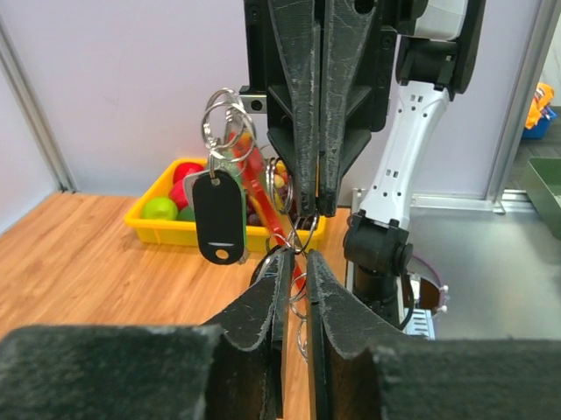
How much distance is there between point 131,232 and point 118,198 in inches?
6.02

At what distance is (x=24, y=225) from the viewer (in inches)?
32.61

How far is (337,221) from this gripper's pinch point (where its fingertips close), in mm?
623

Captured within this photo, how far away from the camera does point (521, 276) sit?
60.2 cm

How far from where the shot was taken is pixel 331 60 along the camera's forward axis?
0.141m

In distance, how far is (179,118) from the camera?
84.4cm

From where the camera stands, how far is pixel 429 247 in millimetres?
680

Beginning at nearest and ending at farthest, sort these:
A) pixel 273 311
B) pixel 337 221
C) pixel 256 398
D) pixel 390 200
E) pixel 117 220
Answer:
pixel 256 398 < pixel 273 311 < pixel 390 200 < pixel 337 221 < pixel 117 220

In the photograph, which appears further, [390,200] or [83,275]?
[83,275]

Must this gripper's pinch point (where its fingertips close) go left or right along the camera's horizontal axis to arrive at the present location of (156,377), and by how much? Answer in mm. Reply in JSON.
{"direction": "left", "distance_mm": 17}

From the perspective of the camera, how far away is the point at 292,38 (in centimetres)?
14.4

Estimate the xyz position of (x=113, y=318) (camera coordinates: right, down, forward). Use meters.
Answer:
(-0.258, 0.169, 0.598)

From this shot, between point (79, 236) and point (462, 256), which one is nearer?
point (462, 256)

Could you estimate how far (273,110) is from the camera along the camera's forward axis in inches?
7.48

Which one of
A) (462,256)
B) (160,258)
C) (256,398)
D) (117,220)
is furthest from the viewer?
(117,220)

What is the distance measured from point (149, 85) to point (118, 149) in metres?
0.191

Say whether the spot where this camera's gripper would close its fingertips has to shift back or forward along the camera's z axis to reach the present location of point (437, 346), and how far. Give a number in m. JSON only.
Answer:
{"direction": "back", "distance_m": 0.117}

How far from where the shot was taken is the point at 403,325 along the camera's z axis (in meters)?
0.516

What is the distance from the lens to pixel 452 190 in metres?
0.800

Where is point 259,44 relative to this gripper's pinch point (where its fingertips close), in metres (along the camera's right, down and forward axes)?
(-0.017, -0.101, 0.040)

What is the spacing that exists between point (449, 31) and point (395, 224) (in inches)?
9.45

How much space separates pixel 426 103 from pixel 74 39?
70.4 centimetres

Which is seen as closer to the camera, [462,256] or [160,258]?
[462,256]

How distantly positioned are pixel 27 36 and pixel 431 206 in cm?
90.2

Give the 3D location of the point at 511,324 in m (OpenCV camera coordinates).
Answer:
(0.337, 0.167, 0.528)

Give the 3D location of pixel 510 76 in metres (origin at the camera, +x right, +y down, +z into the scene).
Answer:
(0.411, -0.239, 0.651)

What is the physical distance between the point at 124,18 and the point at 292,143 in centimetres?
72.2
